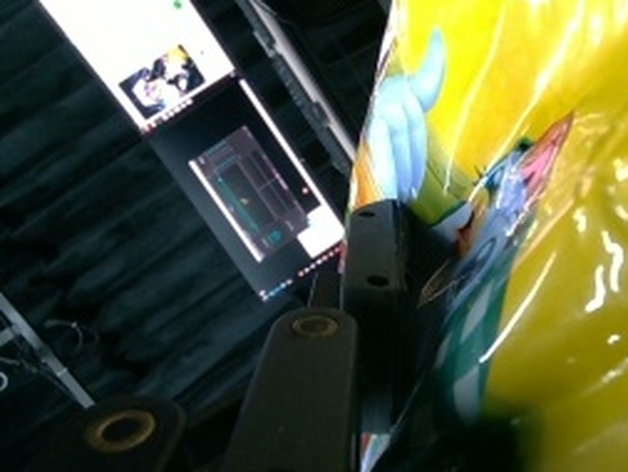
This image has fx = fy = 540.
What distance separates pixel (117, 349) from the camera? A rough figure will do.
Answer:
about 2.50 metres
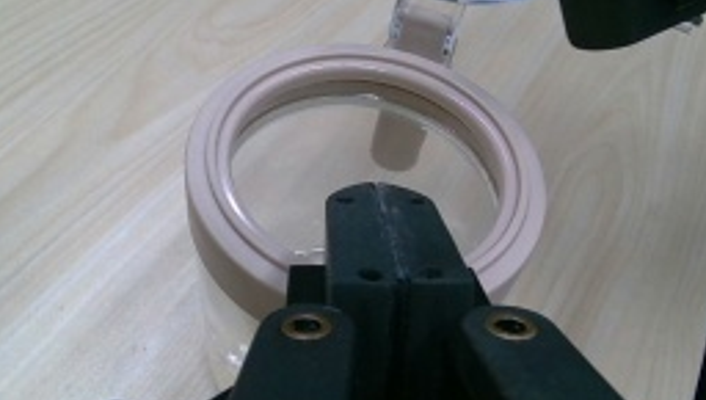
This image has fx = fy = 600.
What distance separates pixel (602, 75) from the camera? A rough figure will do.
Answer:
about 0.33 metres
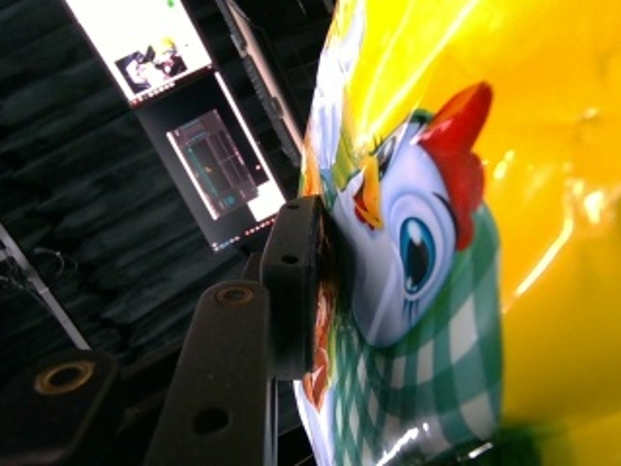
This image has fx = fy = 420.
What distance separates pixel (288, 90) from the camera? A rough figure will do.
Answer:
about 1.21 metres
